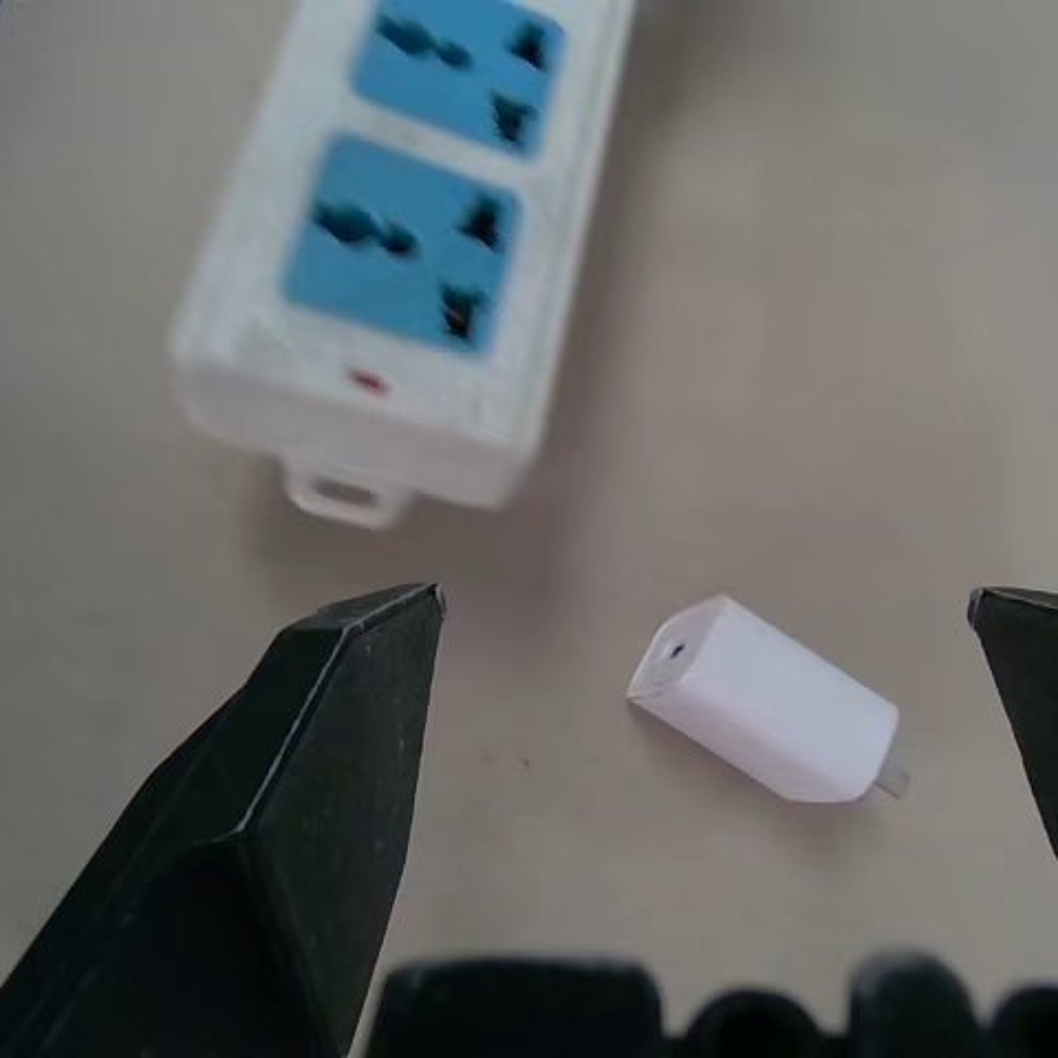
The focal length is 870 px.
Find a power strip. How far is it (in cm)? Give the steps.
Pixel: (375, 309)
Edges: (222, 202), (575, 280)
Size in the image = sqrt((575 - 222)**2 + (280 - 202)**2) = 362 px
True size ~ 6.4 cm
Distance = focal length * true size / size in the image = 870 * 6.4 / 362 = 15.4 cm
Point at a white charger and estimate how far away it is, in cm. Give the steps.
Pixel: (748, 693)
Edges: (744, 770), (816, 656)
Size in the image = sqrt((816 - 744)**2 + (770 - 656)**2) = 135 px
True size ~ 3.0 cm
Distance = focal length * true size / size in the image = 870 * 3.0 / 135 = 19.3 cm
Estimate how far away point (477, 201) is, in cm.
16.3
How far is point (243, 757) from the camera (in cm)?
6.3
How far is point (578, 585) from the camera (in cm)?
19.5
